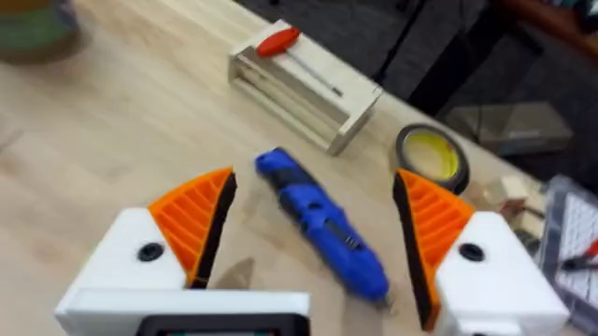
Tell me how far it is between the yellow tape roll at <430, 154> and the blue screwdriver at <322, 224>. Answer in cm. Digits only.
22.7

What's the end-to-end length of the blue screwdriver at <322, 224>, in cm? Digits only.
21.7

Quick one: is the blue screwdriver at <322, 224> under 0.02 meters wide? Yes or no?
No

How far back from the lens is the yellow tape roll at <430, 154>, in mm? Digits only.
500

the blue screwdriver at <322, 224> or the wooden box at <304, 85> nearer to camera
blue screwdriver

